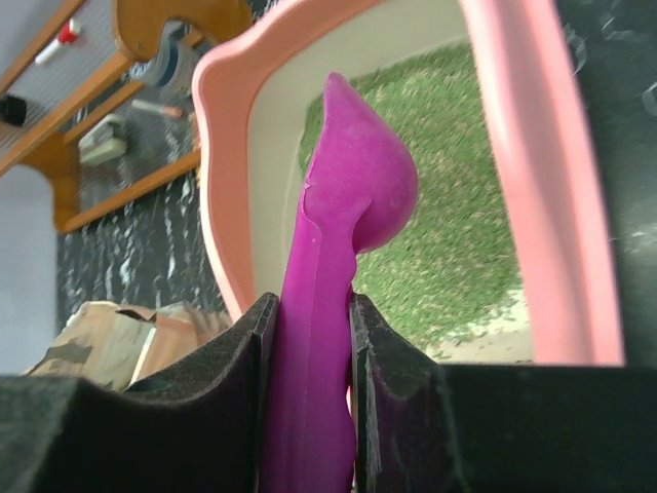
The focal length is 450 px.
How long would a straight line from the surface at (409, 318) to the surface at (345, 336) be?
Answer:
approximately 0.266 m
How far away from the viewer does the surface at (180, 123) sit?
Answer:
approximately 0.636 m
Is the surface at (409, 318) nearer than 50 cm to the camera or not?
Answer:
yes
